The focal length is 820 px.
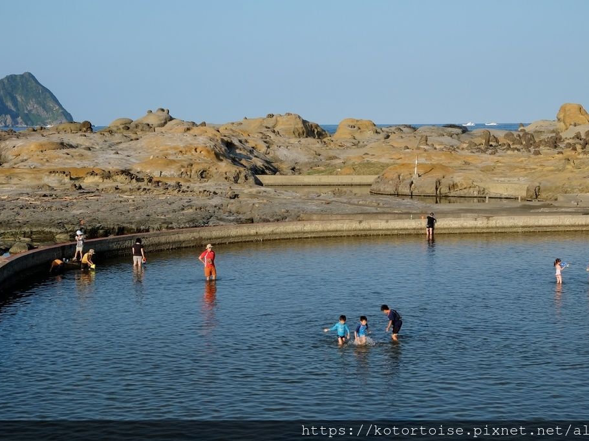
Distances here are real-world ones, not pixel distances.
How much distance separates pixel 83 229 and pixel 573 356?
32.7 metres

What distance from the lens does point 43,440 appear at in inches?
784

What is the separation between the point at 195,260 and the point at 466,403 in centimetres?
2699

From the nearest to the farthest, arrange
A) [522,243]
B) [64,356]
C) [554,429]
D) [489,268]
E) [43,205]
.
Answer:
[554,429], [64,356], [489,268], [522,243], [43,205]

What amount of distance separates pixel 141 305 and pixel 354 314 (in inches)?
359

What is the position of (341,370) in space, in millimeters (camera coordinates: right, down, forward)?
(1437, 4651, 25437)

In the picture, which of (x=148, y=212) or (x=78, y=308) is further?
(x=148, y=212)

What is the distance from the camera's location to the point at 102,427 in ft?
67.6

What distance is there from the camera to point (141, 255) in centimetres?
4360

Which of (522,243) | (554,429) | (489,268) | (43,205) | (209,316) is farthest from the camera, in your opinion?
(43,205)

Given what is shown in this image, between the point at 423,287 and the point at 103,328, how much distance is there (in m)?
15.5

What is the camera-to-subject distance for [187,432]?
20360mm

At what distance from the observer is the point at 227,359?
87.8ft

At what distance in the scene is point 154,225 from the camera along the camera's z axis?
190 feet

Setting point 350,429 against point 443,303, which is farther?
point 443,303

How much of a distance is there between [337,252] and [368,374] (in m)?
25.8

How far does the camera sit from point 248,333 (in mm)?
30094

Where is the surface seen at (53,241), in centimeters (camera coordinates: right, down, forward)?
(-1487, 128, 5094)

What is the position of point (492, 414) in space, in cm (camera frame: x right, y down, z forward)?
(519, 508, 2156)

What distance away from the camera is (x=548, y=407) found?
72.3 feet

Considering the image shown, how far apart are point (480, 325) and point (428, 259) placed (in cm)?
1673

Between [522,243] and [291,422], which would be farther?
[522,243]

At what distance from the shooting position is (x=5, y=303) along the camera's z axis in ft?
115
